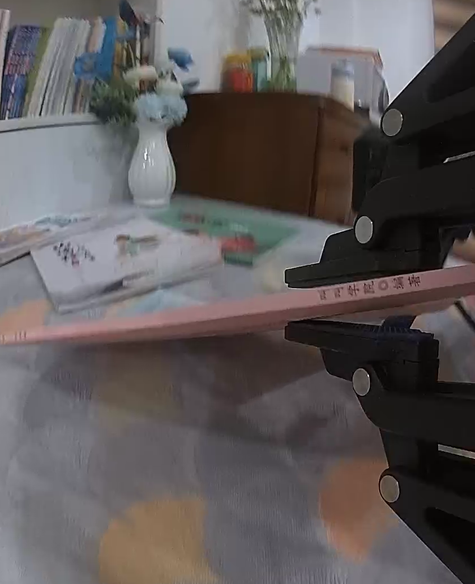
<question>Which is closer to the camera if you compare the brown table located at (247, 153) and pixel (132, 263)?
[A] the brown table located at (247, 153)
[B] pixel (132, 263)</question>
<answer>[B] pixel (132, 263)</answer>
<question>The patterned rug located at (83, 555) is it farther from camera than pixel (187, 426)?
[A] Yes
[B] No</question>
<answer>[B] No</answer>
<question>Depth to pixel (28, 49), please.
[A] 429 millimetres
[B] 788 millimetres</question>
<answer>[A] 429 millimetres</answer>
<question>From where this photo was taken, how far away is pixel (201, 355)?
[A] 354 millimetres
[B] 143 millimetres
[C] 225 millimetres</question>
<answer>[C] 225 millimetres</answer>
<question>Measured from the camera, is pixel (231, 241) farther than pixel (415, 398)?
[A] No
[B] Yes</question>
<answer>[B] Yes</answer>
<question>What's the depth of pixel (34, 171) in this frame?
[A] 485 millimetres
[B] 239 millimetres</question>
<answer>[A] 485 millimetres</answer>
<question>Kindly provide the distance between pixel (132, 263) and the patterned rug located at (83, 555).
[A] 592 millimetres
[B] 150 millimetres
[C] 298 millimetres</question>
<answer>[C] 298 millimetres</answer>
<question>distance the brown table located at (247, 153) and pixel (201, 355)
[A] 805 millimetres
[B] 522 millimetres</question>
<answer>[B] 522 millimetres</answer>
